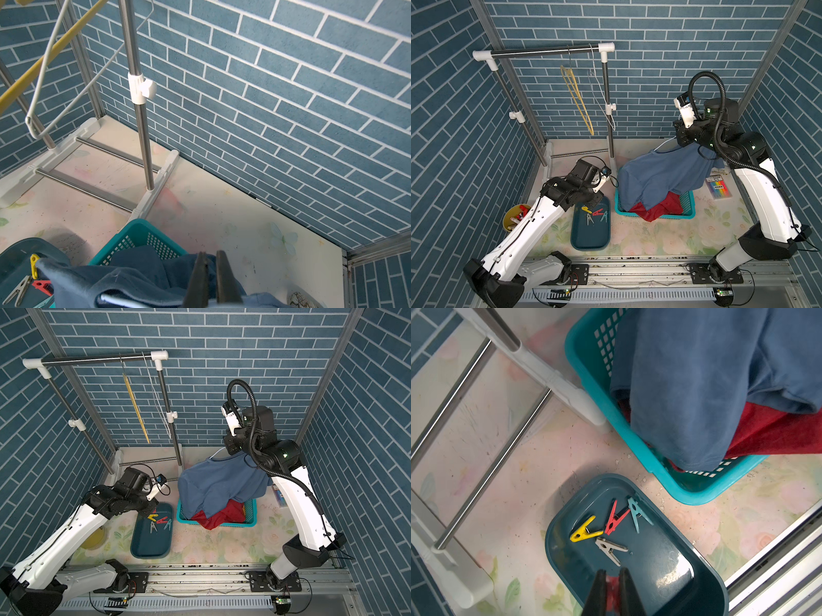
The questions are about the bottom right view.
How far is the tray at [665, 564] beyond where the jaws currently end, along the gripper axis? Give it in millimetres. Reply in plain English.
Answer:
Moving straight along its axis, the tool tip reaches the level of the tray at [665, 564] after 126mm.
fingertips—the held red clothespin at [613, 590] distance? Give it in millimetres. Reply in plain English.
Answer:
The separation between the fingertips and the held red clothespin at [613, 590] measures 13mm.
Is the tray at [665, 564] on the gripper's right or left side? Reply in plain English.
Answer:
To grasp the tray at [665, 564], the jaws have to slide right.
